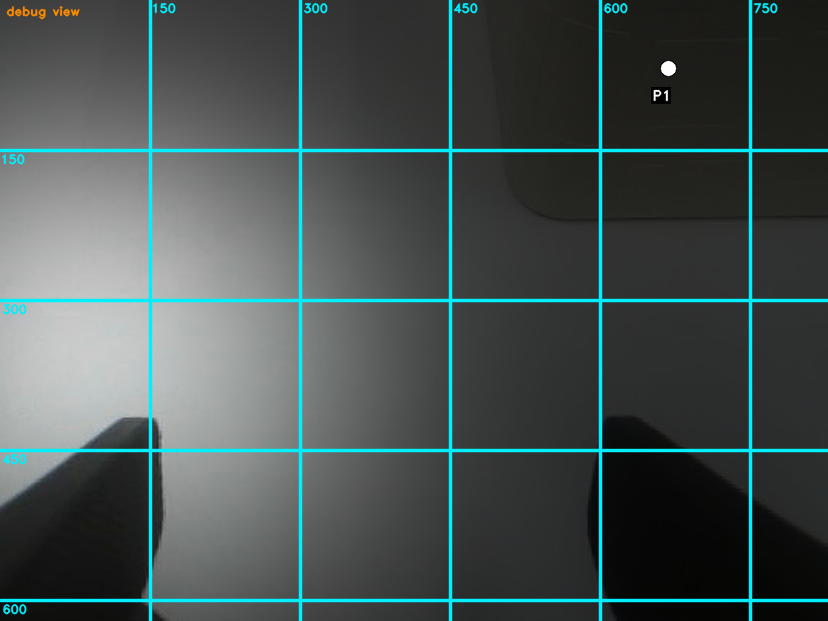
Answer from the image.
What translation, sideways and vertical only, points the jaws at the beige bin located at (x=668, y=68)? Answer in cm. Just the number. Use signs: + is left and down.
(-12.2, -3.8)
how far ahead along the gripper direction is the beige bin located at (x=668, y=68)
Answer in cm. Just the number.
21.7
